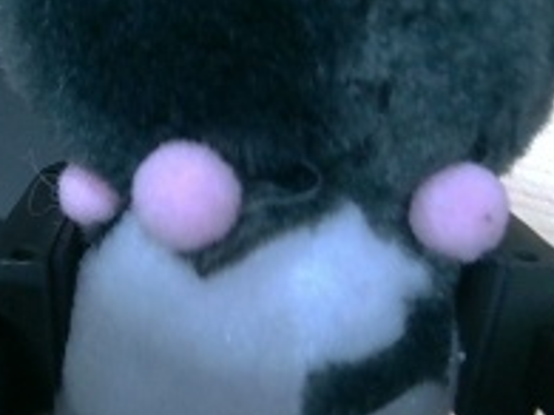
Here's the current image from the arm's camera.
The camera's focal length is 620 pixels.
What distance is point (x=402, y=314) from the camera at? About 3 inches.
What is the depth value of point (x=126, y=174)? Close to 3 inches.
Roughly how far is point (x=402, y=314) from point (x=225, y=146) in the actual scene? Looks like 1 inch.
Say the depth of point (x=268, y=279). It's about 3 inches away.
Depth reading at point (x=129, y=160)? 3 inches from the camera.
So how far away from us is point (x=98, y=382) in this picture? The camera is 3 inches from point (x=98, y=382).
